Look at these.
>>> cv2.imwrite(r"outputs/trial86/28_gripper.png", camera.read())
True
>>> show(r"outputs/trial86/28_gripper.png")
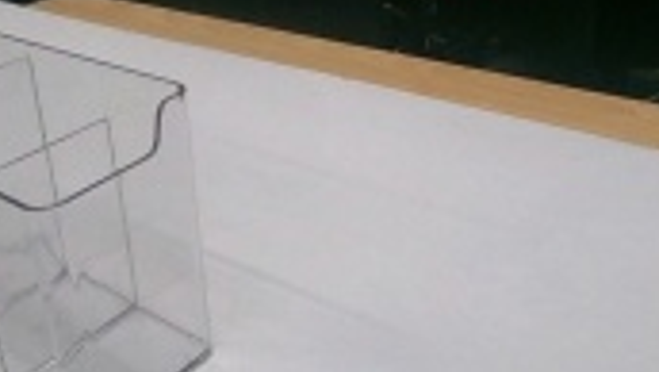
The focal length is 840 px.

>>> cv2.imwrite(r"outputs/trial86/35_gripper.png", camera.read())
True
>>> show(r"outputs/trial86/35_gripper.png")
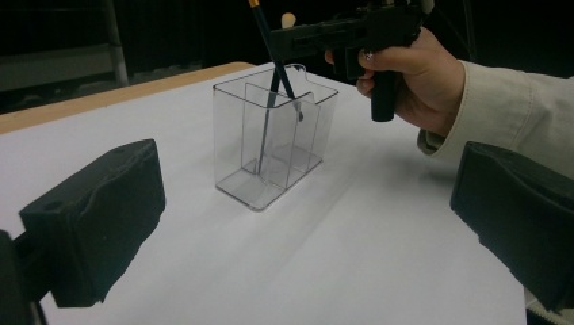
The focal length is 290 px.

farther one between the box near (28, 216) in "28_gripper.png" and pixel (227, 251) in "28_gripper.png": pixel (227, 251) in "28_gripper.png"
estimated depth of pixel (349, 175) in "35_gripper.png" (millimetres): 337
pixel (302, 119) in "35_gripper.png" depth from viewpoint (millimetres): 260
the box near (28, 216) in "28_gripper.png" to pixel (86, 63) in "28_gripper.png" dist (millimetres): 77
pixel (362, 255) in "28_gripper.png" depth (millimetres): 355
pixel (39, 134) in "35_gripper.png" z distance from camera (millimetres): 329
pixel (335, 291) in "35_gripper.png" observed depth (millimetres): 207
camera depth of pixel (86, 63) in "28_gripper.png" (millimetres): 280
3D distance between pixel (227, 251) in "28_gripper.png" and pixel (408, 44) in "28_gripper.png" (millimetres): 1647
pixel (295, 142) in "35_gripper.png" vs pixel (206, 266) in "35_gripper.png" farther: pixel (295, 142) in "35_gripper.png"
